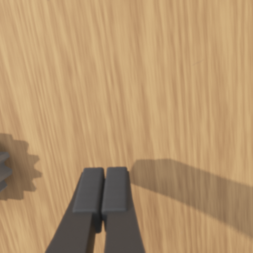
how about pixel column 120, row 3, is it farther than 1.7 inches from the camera Yes.
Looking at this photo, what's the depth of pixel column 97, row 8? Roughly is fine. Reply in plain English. 3 inches from the camera.
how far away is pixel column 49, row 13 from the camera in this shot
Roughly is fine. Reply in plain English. Pixel column 49, row 13 sits about 3 inches away.
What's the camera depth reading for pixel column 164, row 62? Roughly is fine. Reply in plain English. It's about 3 inches away.
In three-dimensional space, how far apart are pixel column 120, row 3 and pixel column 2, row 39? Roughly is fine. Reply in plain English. My estimate is 2 inches.
